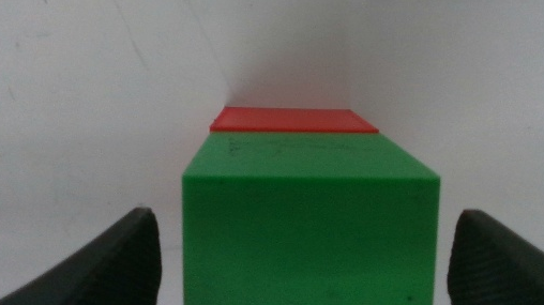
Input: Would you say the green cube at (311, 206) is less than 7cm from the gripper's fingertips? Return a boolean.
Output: true
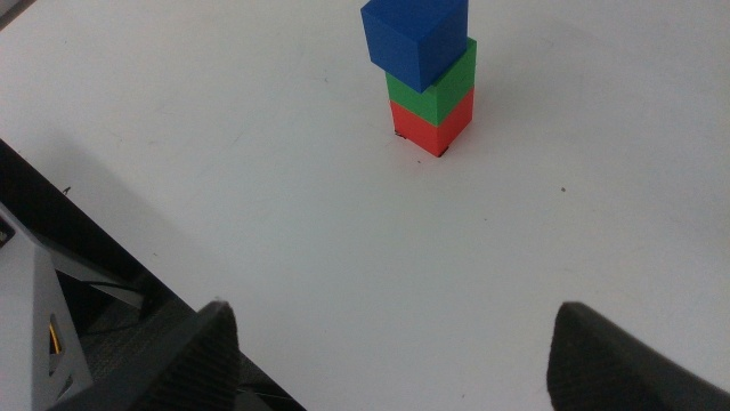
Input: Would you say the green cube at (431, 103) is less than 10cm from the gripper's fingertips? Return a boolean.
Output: false
